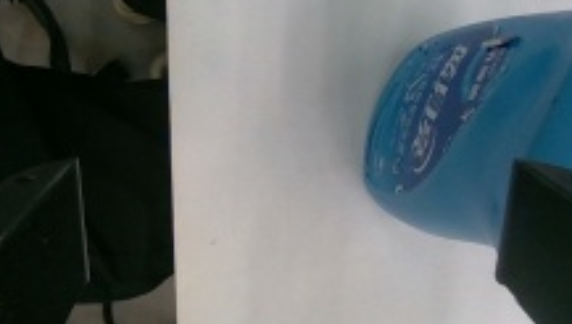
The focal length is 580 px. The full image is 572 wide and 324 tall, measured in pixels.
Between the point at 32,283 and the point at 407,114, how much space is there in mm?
189

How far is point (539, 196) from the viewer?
0.094m

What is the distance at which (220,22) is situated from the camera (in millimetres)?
284

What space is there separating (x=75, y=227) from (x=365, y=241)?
8.88 inches

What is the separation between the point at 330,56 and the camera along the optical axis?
11.46 inches

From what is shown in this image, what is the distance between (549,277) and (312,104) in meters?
0.207

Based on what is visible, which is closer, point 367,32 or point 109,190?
point 367,32

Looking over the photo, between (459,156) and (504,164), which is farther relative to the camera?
(459,156)

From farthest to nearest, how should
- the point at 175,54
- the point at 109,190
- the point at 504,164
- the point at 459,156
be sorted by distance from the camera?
the point at 109,190 → the point at 175,54 → the point at 459,156 → the point at 504,164

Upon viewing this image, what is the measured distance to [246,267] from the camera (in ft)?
0.977

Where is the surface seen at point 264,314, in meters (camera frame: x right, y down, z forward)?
(-0.012, 0.080, 0.301)

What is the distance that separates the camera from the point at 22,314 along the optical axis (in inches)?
2.88

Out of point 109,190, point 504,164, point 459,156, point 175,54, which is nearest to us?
point 504,164

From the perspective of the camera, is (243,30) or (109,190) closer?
(243,30)

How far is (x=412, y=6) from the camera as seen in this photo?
0.293 metres

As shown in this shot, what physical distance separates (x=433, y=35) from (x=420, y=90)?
0.238 feet

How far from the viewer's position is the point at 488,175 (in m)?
0.175

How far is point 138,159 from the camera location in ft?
1.384

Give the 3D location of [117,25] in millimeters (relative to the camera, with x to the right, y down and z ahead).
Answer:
(-297, -241, 983)

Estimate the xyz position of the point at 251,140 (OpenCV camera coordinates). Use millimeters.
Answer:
(-18, -11, 291)

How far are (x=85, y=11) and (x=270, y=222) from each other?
2.674 feet

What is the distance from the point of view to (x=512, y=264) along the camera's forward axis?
0.342 ft

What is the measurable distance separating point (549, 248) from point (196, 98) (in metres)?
0.217
